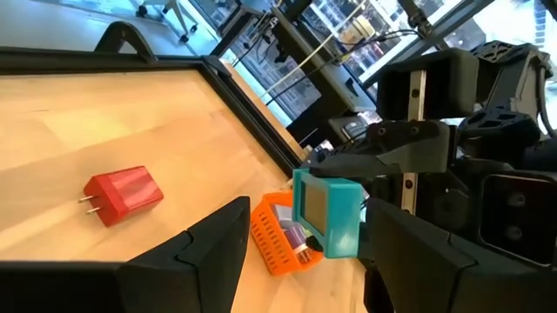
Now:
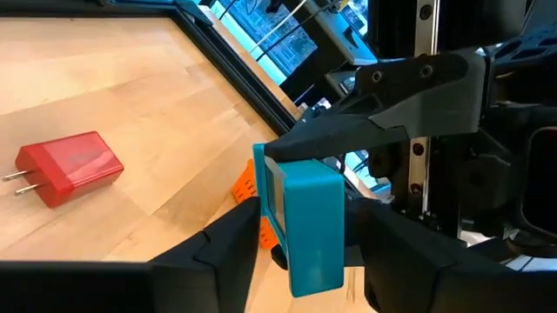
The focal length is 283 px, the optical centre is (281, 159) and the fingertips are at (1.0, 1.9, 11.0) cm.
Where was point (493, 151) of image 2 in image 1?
[458, 188]
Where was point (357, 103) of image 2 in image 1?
[368, 148]
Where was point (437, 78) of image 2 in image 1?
[420, 136]
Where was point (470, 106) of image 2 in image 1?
[440, 155]
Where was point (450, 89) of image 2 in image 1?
[428, 143]
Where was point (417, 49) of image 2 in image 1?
[409, 115]
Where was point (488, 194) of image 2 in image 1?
[454, 217]
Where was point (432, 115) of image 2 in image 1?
[417, 158]
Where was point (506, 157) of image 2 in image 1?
[466, 192]
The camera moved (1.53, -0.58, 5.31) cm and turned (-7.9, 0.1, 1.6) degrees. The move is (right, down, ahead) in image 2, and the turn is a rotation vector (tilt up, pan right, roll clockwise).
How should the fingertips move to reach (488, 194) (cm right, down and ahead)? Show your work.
Same point in image 1: (454, 217)
Lens distortion: small
With the camera's turn undone = (454, 217) rotated by (7.9, -0.1, -1.6) degrees = (451, 172)
Shift in x = 451 - 488 = -37 px
Pixels from centre = 451 - 281 = 170 px
Depth = (focal length * move right - pixels from centre * move ahead) / shift = (283 * 1.53 - 170 * 5.31) / (-37) = (432.99 - 902.7) / (-37) = -469.71 / (-37) = 12.7 cm
Right of the camera ~ 9.5 cm
Down from the camera ~ 1.6 cm
Offset = (right, down, depth) - fingertips = (9.5, 1.6, 12.7) - (1.0, 1.9, 11.0) = (8.5, -0.3, 1.7) cm
Would the fingertips close on that exact spot? no
